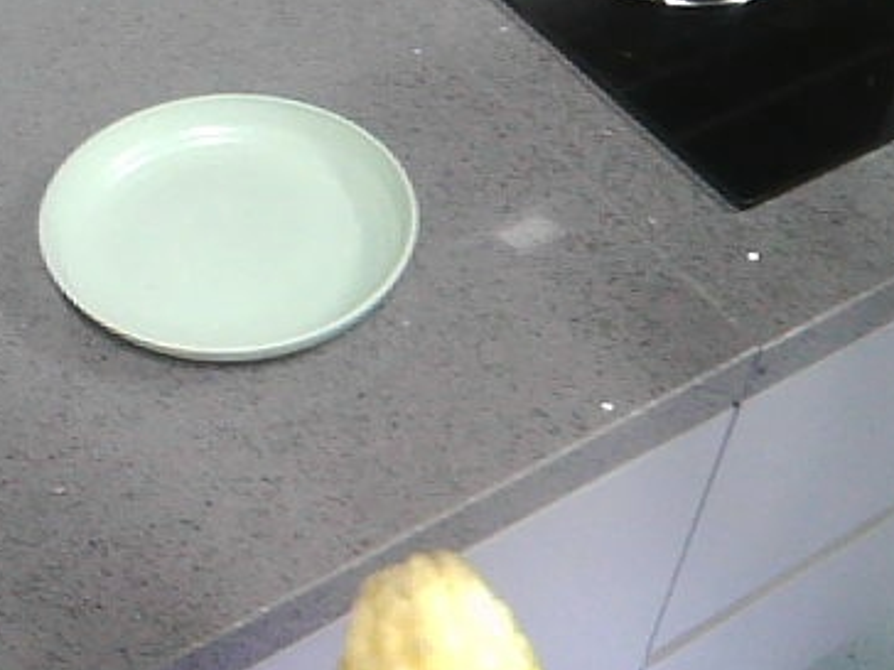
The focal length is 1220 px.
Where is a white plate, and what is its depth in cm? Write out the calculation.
Location: (224, 227)
Edge pixels: (40, 228), (416, 228)
Span in the image = 416 - 40 = 376 px
Real span ≈ 19.1 cm
Depth = focal length · real span / span in the image = 1220 · 19.1 / 376 = 62.0 cm
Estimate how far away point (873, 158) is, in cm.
72.9
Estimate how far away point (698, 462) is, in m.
0.712
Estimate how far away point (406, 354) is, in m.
0.621
